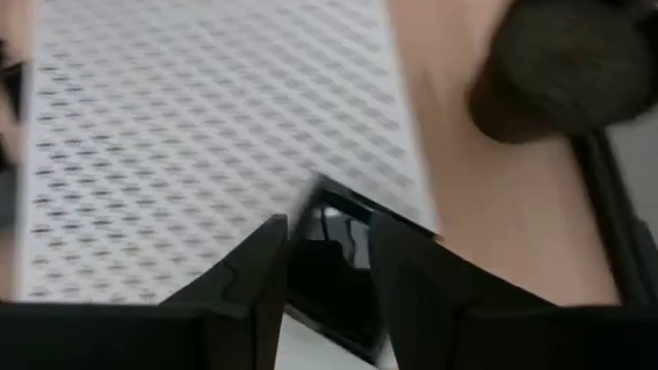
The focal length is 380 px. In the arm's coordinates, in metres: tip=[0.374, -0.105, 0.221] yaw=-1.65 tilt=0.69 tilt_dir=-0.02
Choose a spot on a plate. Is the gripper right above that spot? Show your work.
Plate: at (334, 260)
Going straight down, the gripper lands at: (319, 249)
Offset right in the image: about 0.006 m
Offset up in the image: about -0.005 m
Image right, in the arm's axes = (cos(yaw), sin(yaw)) = (cos(-1.65), sin(-1.65)) = (-0.079, -0.997)
Image up, in the arm's axes = (-sin(yaw), cos(yaw)) = (0.997, -0.079)
Move = offset right * image right + offset up * image up = 0.006 * (-0.079, -0.997) + (-0.005) * (0.997, -0.079) = (-0.005, -0.006) m
New position = tip + move = (0.374, -0.105) + (-0.005, -0.006) = (0.369, -0.111) m
Length of the move = sqrt((-0.005)^2 + (-0.006)^2) = 0.008 m
Lined up (within 0.02 m)? 0.008 < 0.02, so yes
